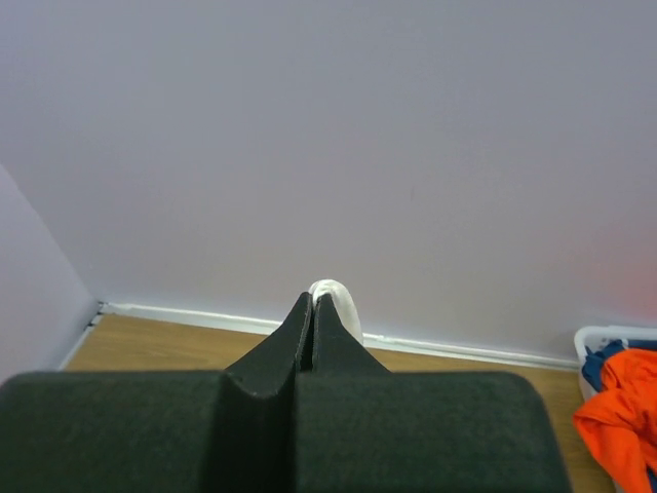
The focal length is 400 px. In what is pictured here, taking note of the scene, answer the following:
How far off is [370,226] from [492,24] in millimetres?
299

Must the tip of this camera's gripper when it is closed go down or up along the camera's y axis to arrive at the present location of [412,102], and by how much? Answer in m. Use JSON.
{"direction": "up", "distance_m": 0.191}

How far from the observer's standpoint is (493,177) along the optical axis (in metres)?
0.515

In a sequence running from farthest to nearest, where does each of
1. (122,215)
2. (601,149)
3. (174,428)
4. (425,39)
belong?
(122,215) > (601,149) > (425,39) > (174,428)

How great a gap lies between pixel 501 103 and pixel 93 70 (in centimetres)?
50.7

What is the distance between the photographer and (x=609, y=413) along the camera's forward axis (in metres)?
0.526

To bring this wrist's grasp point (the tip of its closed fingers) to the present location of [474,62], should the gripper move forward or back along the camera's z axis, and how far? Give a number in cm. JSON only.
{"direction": "forward", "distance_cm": 28.0}

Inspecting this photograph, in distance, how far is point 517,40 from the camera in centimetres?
40.9

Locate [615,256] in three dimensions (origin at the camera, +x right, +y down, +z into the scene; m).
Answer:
(0.399, 0.011, 0.560)

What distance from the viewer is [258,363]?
8.4 centimetres

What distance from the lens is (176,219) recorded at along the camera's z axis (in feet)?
2.199

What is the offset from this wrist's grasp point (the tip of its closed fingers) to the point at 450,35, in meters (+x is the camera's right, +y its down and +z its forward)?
(0.130, -0.242, 0.268)

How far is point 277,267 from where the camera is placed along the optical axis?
0.702m

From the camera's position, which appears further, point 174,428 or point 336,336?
point 336,336

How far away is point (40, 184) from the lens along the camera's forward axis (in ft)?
2.200

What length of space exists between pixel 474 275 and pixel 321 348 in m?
0.585

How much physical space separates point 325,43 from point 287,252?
33.3 cm

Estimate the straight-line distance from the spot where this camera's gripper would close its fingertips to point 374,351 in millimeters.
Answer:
630

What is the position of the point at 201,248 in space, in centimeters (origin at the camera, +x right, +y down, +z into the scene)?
(-22.7, -0.1, 70.6)

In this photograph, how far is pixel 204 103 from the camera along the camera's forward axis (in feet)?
1.698

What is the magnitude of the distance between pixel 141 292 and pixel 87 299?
0.446 ft

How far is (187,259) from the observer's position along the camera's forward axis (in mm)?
732

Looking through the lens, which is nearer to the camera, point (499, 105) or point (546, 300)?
point (499, 105)

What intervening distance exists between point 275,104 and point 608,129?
389 millimetres

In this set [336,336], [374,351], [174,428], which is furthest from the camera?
[374,351]

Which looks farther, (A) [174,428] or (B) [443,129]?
(B) [443,129]

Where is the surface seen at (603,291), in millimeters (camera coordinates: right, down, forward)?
(412, 64, 605)
